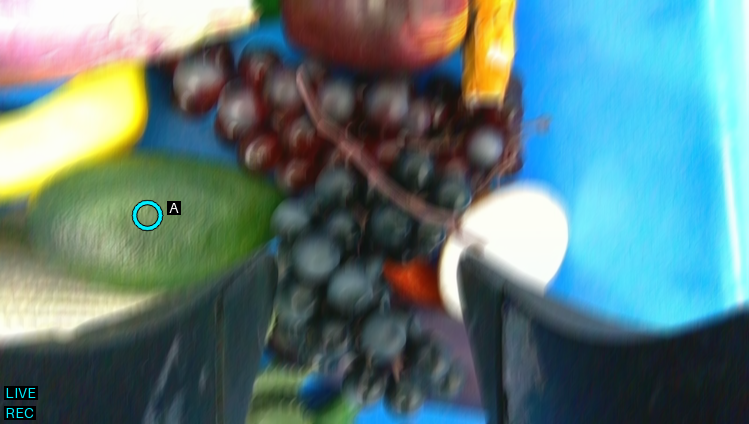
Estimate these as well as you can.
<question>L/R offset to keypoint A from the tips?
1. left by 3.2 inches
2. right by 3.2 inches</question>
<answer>1. left by 3.2 inches</answer>
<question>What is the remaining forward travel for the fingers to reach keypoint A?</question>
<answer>0.3 inches</answer>
